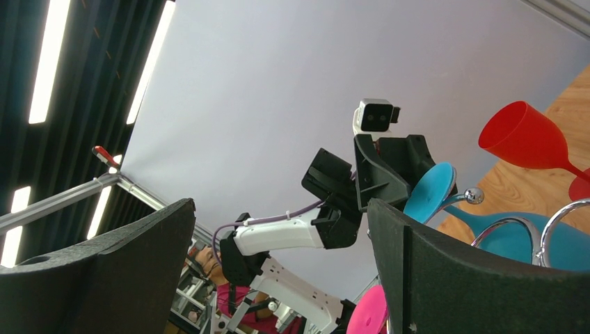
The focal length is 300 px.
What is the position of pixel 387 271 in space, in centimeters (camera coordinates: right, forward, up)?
(3.8, 11.9, -4.2)

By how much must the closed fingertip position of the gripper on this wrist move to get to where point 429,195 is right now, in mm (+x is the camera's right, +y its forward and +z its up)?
(136, 133, -9)

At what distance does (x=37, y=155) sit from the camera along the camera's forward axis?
2120mm

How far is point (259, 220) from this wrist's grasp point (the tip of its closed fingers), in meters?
0.454

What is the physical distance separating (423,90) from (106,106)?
256.3 centimetres

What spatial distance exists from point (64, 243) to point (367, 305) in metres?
3.761

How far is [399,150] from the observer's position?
395 millimetres

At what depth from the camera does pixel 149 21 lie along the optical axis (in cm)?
241.7

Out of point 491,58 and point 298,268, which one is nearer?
point 491,58

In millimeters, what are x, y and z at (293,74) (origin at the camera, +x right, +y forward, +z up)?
(5, 812, 247)

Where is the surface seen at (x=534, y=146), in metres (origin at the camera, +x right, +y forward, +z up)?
(0.334, 0.408, 0.026)

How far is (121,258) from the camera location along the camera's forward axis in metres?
0.086

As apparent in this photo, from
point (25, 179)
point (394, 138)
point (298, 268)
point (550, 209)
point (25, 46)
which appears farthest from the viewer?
point (25, 179)

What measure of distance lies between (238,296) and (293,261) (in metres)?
0.236

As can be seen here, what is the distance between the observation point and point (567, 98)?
605 millimetres

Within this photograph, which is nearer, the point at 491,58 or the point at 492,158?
the point at 491,58

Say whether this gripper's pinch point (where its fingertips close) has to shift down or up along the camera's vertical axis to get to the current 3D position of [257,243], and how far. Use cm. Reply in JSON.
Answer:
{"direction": "down", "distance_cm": 13.0}

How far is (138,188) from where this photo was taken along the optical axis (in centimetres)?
103.2

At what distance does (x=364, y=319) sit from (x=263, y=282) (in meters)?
0.343

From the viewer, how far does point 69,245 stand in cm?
316.9

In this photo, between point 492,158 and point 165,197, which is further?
point 165,197

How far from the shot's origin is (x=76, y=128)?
2325mm

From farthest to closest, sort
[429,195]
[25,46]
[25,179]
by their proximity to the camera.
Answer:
[25,179], [25,46], [429,195]

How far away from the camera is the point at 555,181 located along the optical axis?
0.510m

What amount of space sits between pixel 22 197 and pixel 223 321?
7.089 ft

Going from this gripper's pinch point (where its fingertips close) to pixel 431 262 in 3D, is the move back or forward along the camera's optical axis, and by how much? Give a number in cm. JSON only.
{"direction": "back", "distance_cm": 6.7}

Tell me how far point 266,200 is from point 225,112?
29.8 centimetres
